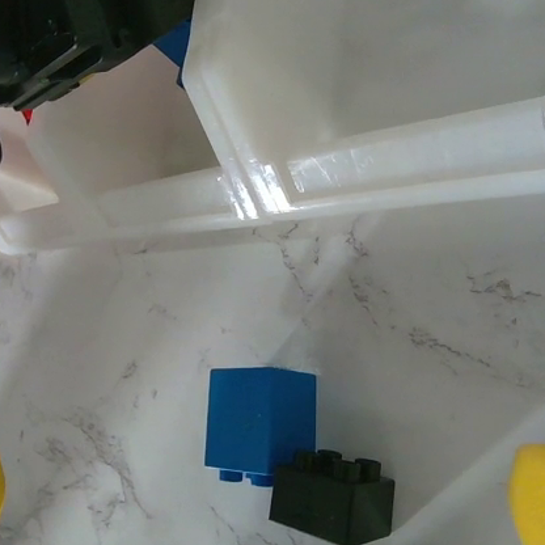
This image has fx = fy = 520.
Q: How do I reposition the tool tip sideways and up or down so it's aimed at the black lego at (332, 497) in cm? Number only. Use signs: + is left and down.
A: [-2.4, 6.3]
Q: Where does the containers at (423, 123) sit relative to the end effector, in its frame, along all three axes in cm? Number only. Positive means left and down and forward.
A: [-5.2, -4.6, 9.7]
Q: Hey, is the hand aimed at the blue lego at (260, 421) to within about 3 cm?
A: No
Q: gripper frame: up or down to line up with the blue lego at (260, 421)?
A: down
